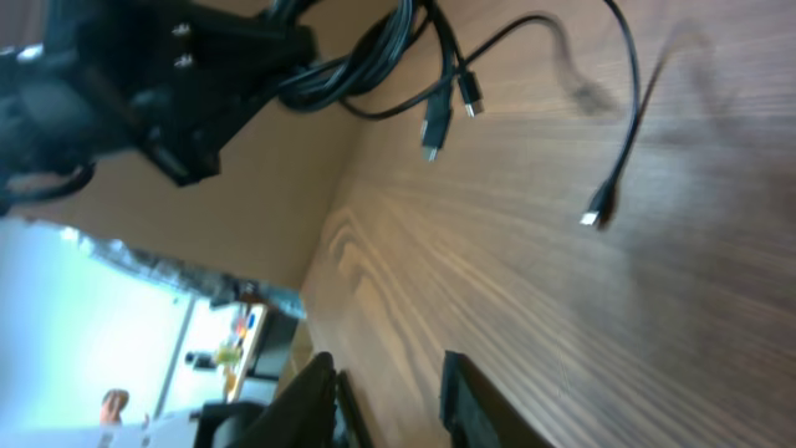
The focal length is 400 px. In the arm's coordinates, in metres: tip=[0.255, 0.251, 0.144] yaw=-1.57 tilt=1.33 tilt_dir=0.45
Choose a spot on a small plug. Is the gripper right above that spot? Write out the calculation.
Small plug: pixel (468, 81)
Going straight down, the gripper lands at: (745, 433)
Gap right in the image ≈ -0.003 m
Gap up in the image ≈ 0.150 m
Image right, in the arm's axes = (cos(yaw), sin(yaw)) = (cos(-1.57), sin(-1.57)) = (0.001, -1.000)
Image up, in the arm's axes = (-sin(yaw), cos(yaw)) = (1.000, 0.001)
Move = gap right · image right + gap up · image up = -0.003 · (0.001, -1.000) + 0.150 · (1.000, 0.001) = (0.150, 0.003) m
Goal = tip + move = (0.255, 0.251) + (0.150, 0.003) = (0.405, 0.254) m
Length of the move = √(0.150² + 0.003²) = 0.150 m
Lined up (within 0.02 m)? 0.150 ≥ 0.02, so no
